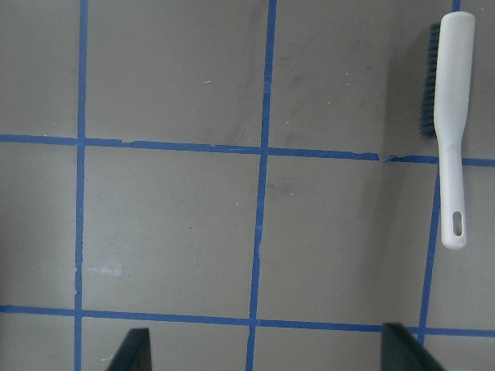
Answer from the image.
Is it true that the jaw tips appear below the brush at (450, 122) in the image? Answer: yes
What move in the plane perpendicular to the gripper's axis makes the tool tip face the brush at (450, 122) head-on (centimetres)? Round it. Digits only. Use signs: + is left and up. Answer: [-24, 12]
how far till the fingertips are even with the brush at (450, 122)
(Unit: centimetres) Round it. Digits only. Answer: 30
